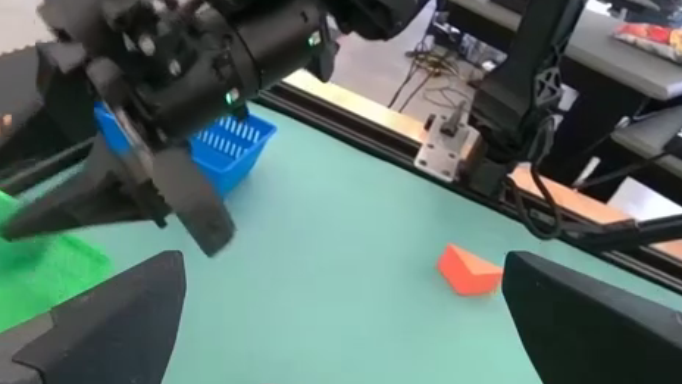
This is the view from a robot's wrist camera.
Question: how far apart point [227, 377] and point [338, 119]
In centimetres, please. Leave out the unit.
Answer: 40.7

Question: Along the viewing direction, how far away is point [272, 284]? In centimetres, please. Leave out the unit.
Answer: 40.0

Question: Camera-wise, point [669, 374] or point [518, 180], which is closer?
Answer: point [669, 374]

